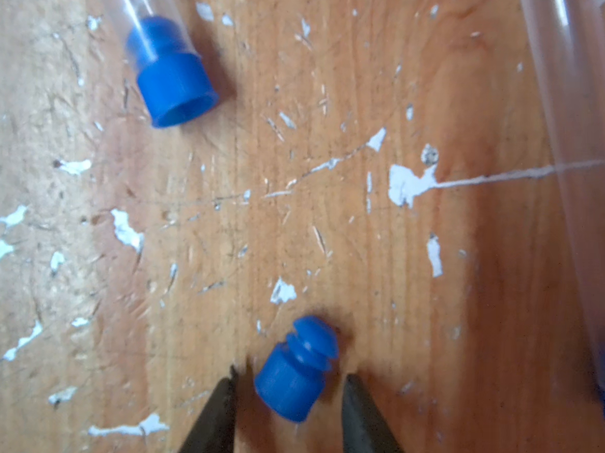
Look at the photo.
the loose stopper at column 295, row 373/the point at column 574, row 384 closer to camera: loose stopper at column 295, row 373
estimated depth of the point at column 294, row 1 (cm): 8.6
the point at column 173, row 183 distance to camera (cm): 9.2
camera range to the point at column 151, row 403 (cm): 10.1
depth of the point at column 92, row 6 (cm): 8.3
the point at column 106, row 193 depth from viewpoint (cm): 9.1
the point at column 35, row 236 depth (from camera) (cm): 9.1
point-to-point distance the point at column 35, row 236–the loose stopper at column 295, row 373 (cm): 7.7
